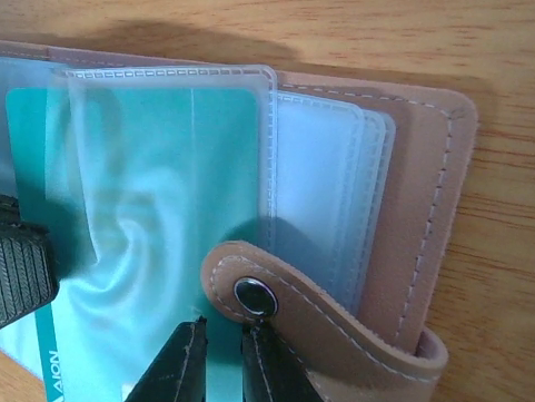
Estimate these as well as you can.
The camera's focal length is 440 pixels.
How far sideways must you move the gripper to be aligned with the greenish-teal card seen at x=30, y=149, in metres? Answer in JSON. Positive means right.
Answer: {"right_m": -0.043}
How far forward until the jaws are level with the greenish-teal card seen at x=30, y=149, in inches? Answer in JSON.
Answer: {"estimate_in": 0.7}
